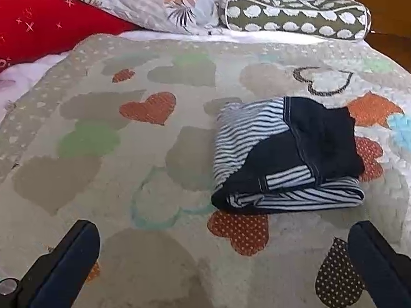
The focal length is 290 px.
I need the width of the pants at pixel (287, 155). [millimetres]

153 millimetres.

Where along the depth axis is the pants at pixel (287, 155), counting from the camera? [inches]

11.2 inches.

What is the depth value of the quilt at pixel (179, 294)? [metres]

0.215 metres.

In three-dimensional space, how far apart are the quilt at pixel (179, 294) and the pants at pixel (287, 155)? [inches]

6.4 inches.

